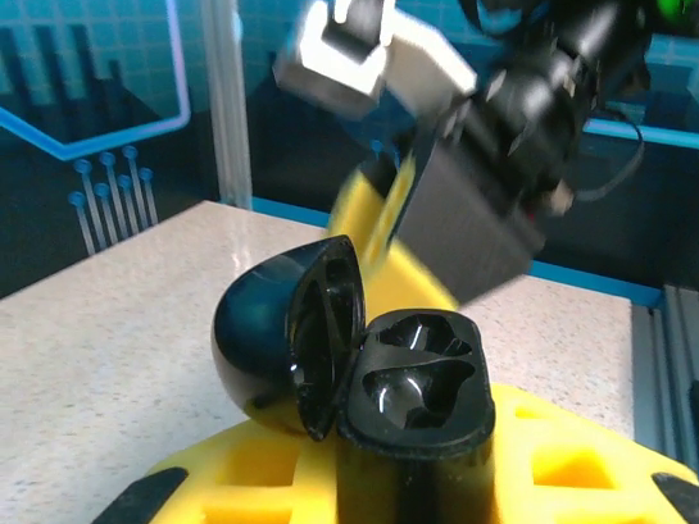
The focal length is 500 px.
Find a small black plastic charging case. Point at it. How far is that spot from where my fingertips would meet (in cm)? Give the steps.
Where the fingertips would meet: at (417, 417), depth ≈ 9.3 cm
Small black plastic charging case: at (403, 384), depth ≈ 7.2 cm
Ahead = object depth - fingertip depth = 7.2 - 9.3 = -2.1 cm
Right of the fingertips ≈ -0.2 cm
Down from the fingertips ≈ -1.2 cm
Distance = sqrt(ahead^2 + right^2 + down^2) = sqrt((-2.1)^2 + (-0.2)^2 + (-1.2)^2) = 2.4 cm
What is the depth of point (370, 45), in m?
0.193
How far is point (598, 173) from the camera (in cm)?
68.4
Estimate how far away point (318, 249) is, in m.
0.080
